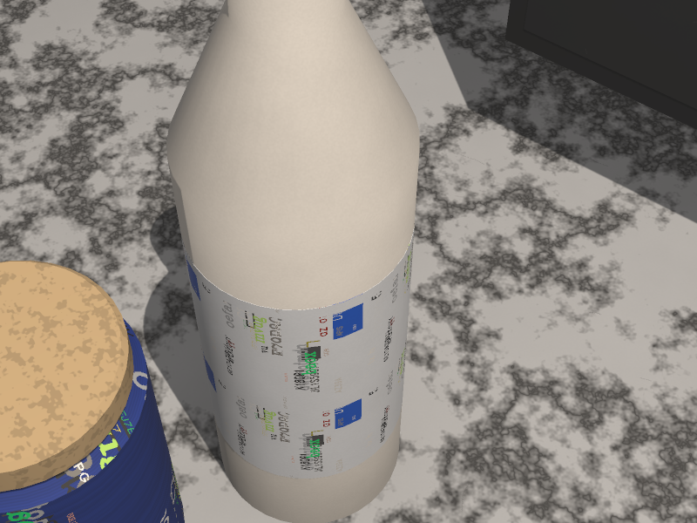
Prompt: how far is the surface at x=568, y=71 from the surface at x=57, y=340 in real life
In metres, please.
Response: 0.367 m.

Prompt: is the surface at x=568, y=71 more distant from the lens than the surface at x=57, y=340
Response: Yep.

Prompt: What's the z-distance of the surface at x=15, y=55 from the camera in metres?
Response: 0.643 m.

